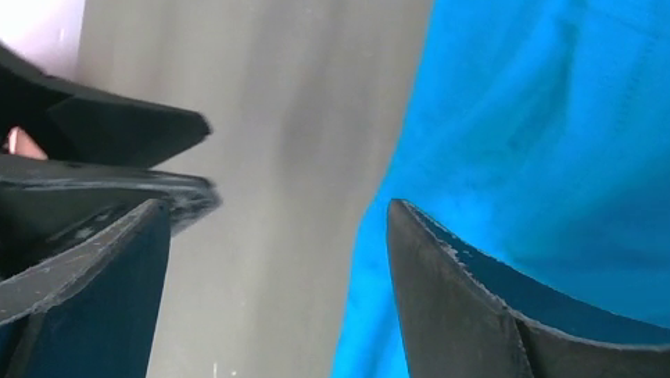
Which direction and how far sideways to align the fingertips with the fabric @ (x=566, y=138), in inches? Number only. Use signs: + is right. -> 3.3
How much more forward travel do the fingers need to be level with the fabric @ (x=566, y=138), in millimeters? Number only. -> 20
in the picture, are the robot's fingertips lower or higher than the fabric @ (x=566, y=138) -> lower
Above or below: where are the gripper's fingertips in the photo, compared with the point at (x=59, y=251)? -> above
